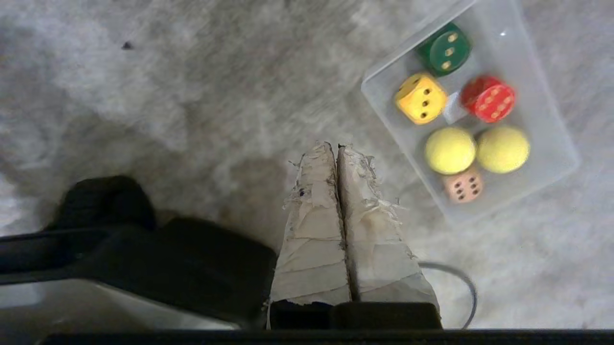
- direct distance the tan die at pixel column 462, row 186–the red die at pixel column 489, row 98: 124 mm.
- the yellow die at pixel column 420, row 97_width: 52 mm.
- the red die at pixel column 489, row 98 depth from viewpoint: 385 mm.
